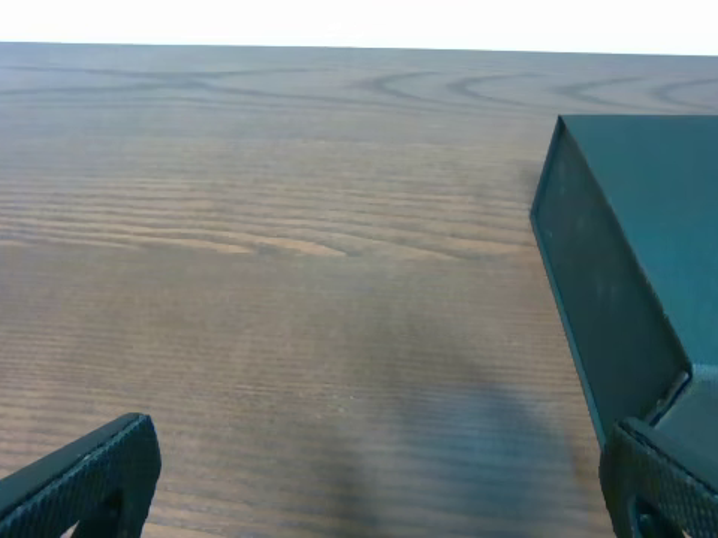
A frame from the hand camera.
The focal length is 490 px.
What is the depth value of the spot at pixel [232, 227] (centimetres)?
34.5 centimetres.
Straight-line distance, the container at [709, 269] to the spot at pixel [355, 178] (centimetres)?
25.2 centimetres.
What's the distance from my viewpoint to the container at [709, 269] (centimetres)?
19.2 centimetres.
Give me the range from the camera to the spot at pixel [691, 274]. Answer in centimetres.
19.1 centimetres.
